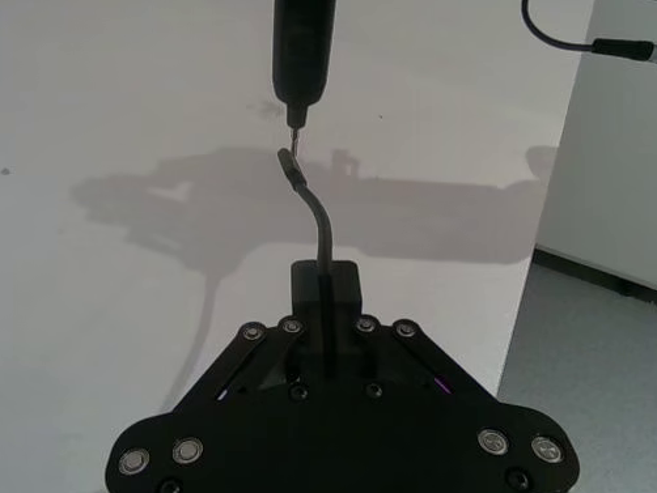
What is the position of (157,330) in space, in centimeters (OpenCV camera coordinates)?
(-11.0, 5.4, 32.7)

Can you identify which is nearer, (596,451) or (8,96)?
(8,96)

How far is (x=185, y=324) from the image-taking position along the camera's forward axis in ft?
1.08

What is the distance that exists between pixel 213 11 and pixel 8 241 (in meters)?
0.32

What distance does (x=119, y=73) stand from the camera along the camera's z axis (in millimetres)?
456

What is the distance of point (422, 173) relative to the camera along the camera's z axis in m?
0.42

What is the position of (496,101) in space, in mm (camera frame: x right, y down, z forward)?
(155, -134, 479)

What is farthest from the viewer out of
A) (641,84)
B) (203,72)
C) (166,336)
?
(641,84)

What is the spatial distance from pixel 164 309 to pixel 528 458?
27.3 centimetres

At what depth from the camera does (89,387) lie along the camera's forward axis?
31.0 cm

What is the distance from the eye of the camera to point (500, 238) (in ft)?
1.27

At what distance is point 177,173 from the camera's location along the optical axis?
1.309ft

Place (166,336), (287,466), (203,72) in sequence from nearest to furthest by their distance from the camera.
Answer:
(287,466) → (166,336) → (203,72)

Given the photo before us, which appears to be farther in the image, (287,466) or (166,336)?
(166,336)

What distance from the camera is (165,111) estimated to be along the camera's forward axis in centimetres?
43.5

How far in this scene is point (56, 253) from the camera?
1.141 feet

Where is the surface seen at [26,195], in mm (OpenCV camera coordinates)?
(-223, -38, 369)

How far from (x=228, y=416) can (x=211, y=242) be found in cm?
26.6

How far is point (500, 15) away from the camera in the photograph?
0.57 metres

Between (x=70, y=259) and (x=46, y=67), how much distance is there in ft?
0.71

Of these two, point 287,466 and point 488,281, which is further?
point 488,281

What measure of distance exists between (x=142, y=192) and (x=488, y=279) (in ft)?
0.86

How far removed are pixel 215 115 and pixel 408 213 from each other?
0.612 feet
